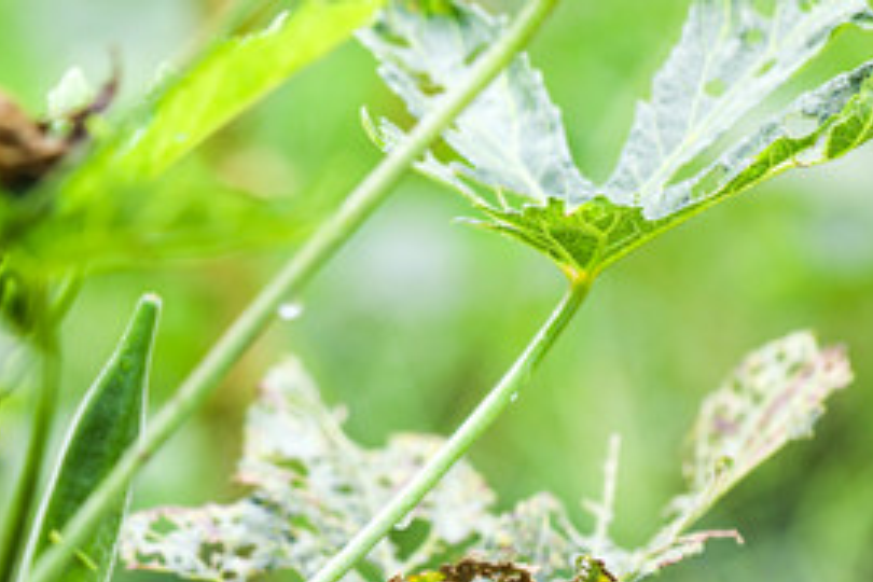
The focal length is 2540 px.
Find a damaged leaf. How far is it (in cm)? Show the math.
Position in the image: (460, 509)
Edges: (124, 541), (848, 379)
Apparent span = √((848 - 124)² + (541 - 379)²) = 742 px
Actual span ≈ 23.1 cm
Depth = focal length · actual span / apparent span = 2540 · 23.1 / 742 = 79.1 cm
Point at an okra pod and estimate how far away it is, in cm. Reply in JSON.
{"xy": [88, 577], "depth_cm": 68.6}
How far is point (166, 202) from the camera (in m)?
0.521
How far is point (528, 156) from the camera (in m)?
0.758
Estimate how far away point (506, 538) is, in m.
0.799
